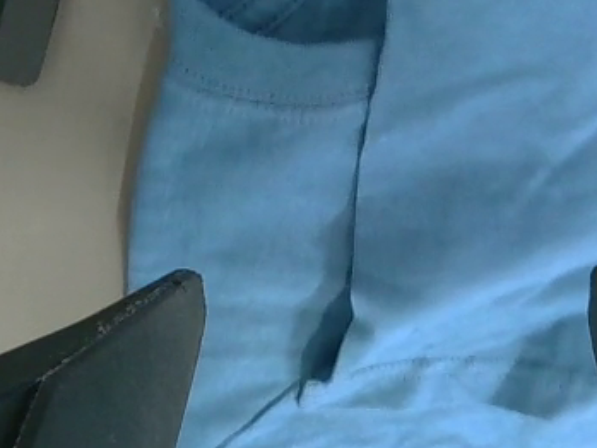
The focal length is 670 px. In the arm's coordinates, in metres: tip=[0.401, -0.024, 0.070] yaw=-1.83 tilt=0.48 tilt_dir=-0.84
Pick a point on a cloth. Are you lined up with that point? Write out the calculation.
Cloth: pixel (510, 40)
Going straight down, the gripper lands at: (346, 191)
Gap right in the picture ≈ 0.046 m
Gap up in the picture ≈ 0.040 m
Picture right, in the arm's axes = (cos(yaw), sin(yaw)) = (cos(-1.83), sin(-1.83)) = (-0.256, -0.967)
Picture up, in the arm's axes = (-sin(yaw), cos(yaw)) = (0.967, -0.256)
Move = gap right × picture right + gap up × picture up = 0.046 × (-0.256, -0.967) + 0.040 × (0.967, -0.256) = (0.027, -0.055) m
Goal = tip + move = (0.401, -0.024) + (0.027, -0.055) = (0.428, -0.079) m
Distance to move = √(0.027² + (-0.055)²) = 0.061 m
Lined up (within 0.02 m)? 0.061 ≥ 0.02, so no
